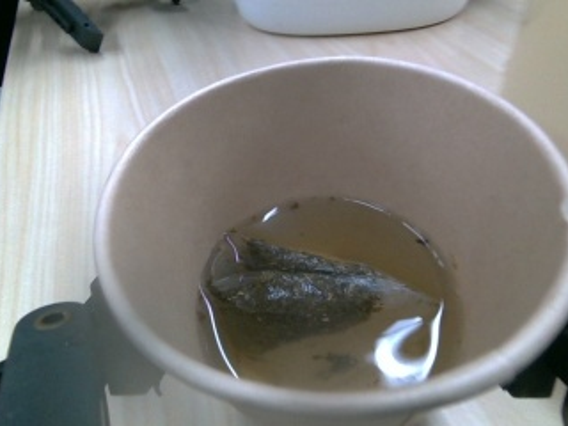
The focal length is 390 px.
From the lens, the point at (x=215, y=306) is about 11 cm away.
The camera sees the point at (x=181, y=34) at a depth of 30 cm.
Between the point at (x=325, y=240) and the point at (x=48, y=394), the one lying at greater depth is the point at (x=325, y=240).
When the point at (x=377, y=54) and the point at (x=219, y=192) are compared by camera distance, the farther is the point at (x=377, y=54).
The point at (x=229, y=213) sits 12 cm from the camera.
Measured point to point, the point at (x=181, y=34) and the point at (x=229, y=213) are 23 cm apart.
